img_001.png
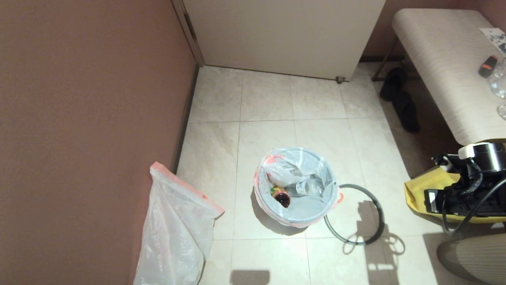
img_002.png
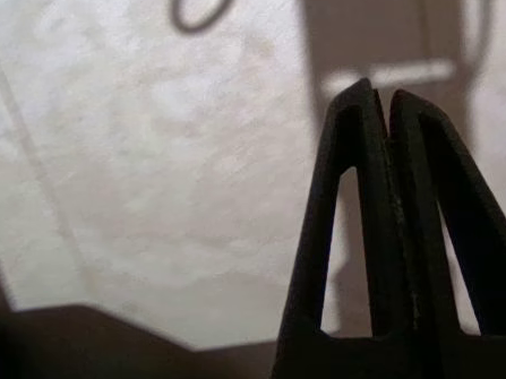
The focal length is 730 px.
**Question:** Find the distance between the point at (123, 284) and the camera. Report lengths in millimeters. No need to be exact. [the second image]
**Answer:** 644 millimetres.

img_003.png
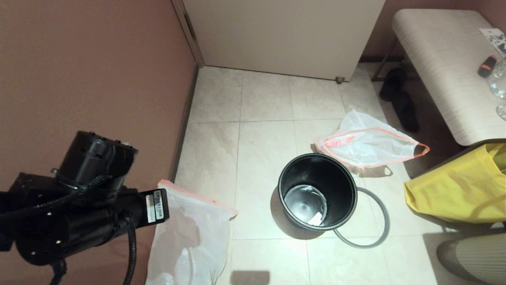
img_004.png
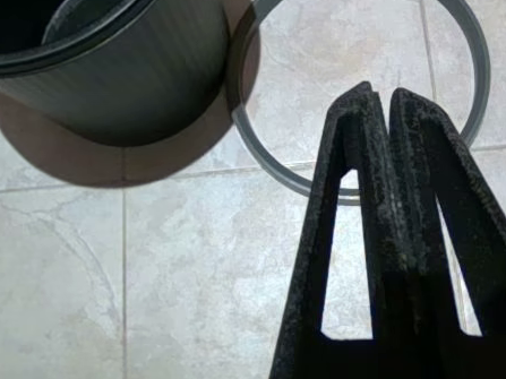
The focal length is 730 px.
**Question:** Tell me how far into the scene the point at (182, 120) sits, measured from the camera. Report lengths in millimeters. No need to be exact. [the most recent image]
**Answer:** 697 millimetres.

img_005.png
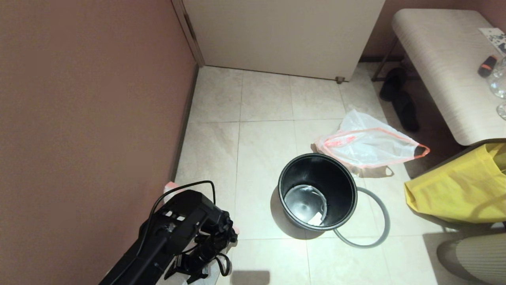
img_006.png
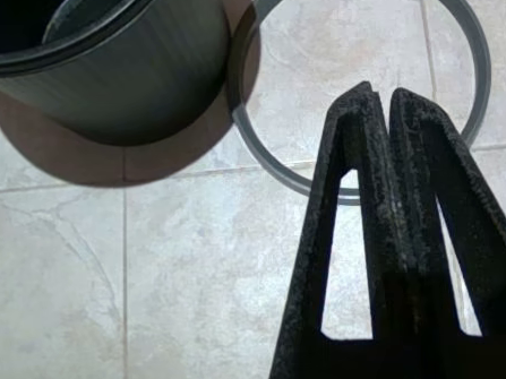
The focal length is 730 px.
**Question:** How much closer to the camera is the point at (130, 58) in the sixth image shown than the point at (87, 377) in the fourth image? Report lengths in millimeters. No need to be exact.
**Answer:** 164 millimetres.

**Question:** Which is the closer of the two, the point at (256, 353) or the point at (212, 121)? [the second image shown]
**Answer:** The point at (212, 121).

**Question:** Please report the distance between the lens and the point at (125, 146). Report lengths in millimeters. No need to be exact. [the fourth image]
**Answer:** 724 millimetres.

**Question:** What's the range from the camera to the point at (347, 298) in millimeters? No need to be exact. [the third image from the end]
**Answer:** 660 millimetres.

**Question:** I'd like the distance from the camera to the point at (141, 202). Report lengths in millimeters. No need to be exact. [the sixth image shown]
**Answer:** 713 millimetres.

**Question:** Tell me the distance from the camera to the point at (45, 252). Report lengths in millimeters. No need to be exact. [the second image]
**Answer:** 626 millimetres.

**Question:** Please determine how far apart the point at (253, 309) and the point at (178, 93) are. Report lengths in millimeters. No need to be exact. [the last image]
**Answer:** 206 millimetres.

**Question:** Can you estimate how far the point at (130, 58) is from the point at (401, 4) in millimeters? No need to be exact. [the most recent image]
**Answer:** 317 millimetres.

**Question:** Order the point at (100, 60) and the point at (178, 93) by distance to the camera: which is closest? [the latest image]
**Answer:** The point at (100, 60).

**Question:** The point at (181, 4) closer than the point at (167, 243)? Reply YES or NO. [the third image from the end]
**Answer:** YES.

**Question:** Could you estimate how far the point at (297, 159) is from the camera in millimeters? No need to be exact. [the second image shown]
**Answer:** 567 millimetres.

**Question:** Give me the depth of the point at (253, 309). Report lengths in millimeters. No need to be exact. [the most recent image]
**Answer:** 675 millimetres.

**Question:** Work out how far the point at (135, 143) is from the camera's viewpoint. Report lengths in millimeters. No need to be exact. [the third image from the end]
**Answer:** 716 millimetres.

